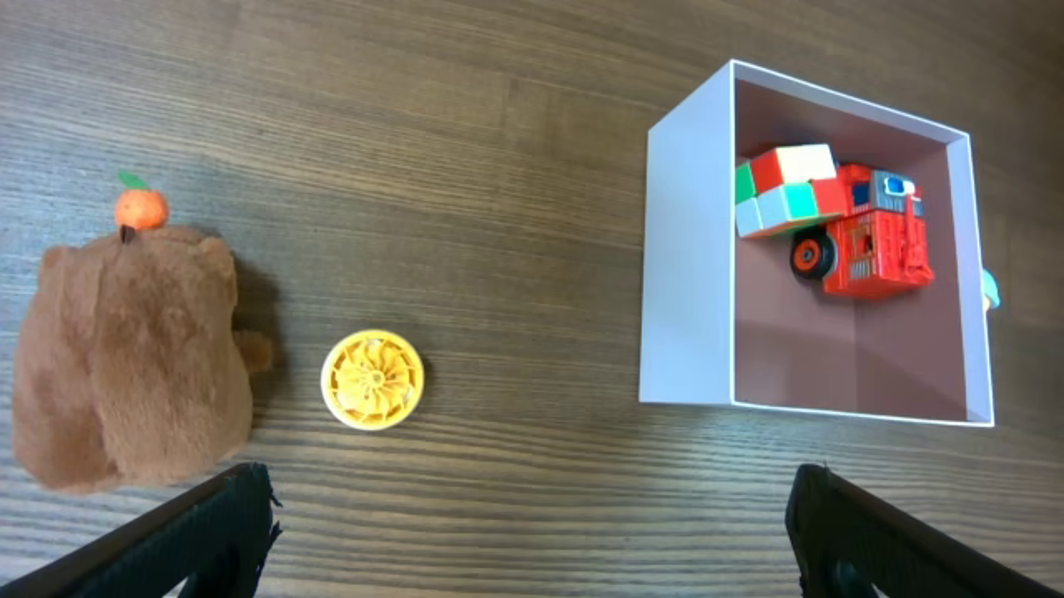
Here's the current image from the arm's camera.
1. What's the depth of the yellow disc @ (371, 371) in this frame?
27.2 cm
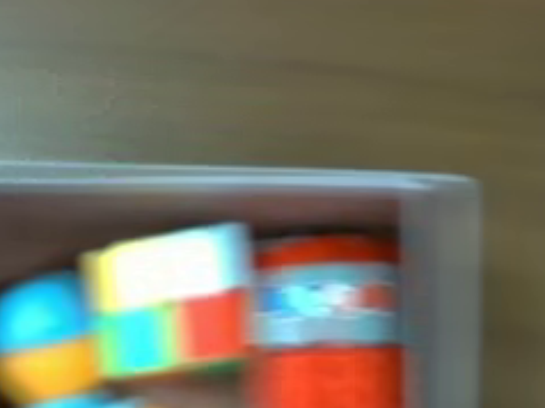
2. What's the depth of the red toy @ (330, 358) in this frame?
25.3 cm
